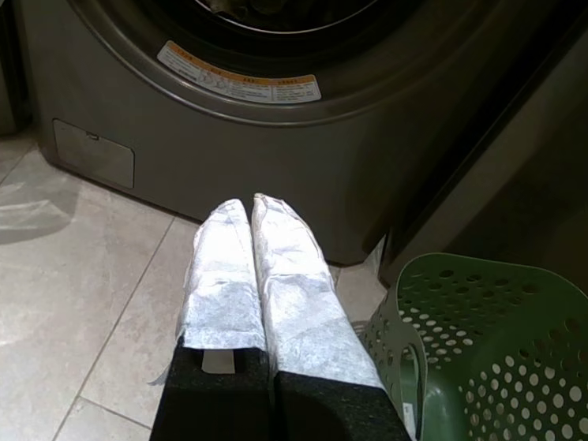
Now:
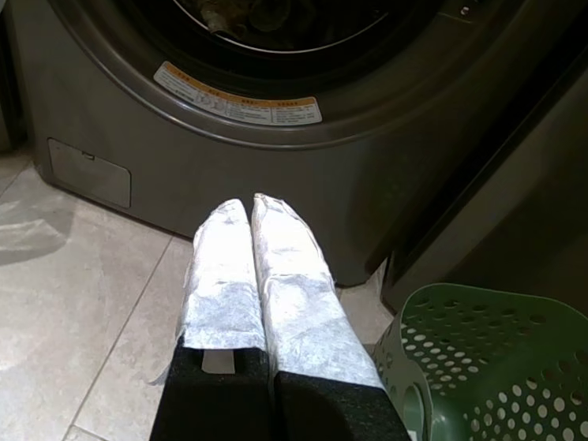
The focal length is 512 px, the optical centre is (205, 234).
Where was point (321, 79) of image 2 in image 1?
[320, 56]
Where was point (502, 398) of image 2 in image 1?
[495, 369]
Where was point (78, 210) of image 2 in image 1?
[82, 191]
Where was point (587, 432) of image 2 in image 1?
[576, 397]
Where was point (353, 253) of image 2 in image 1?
[350, 233]
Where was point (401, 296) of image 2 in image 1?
[397, 267]
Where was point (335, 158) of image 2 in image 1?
[334, 135]
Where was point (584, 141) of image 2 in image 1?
[573, 113]
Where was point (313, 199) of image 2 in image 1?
[313, 176]
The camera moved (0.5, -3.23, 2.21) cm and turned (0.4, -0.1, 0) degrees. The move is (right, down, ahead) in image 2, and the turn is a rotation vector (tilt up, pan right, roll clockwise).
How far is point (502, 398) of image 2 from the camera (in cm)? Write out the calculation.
In image 1: (495, 369)
Lens distortion: small
With the camera's turn undone = (495, 369) rotated by (-0.4, 0.1, 0) degrees = (497, 373)
Parallax in y = 373 - 398 = -25 px
Pixels from centre = 373 - 234 = 139 px
Depth = (focal length * move down - pixels from centre * move ahead) / parallax = (512 * (-3.23) - 139 * 2.21) / (-25) = (-1653.76 - 307.19) / (-25) = -1960.95 / (-25) = 78.4 cm
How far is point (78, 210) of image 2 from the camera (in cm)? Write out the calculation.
In image 1: (82, 191)
Lens distortion: small
With the camera's turn undone = (82, 191) rotated by (-0.4, 0.1, 0) degrees = (83, 195)
Parallax in y = 195 - 210 = -15 px
Pixels from centre = 195 - 234 = -39 px
Depth = (focal length * move down - pixels from centre * move ahead) / parallax = (512 * (-3.23) - (-39) * 2.21) / (-15) = (-1653.76 - (-86.19)) / (-15) = -1567.57 / (-15) = 104.5 cm
